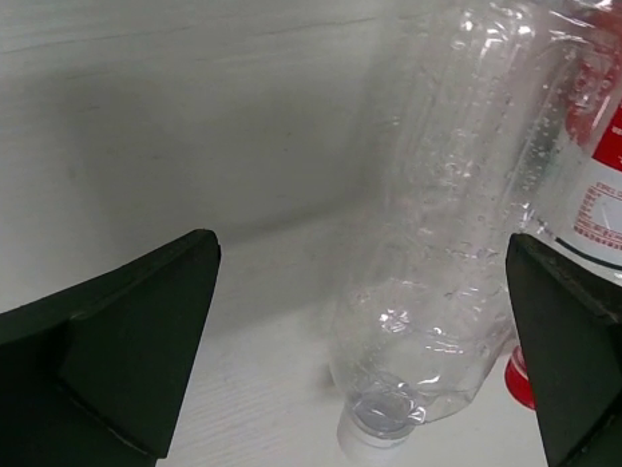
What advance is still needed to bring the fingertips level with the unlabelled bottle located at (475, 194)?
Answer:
6 cm
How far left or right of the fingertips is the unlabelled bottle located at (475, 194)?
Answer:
right by 5 cm
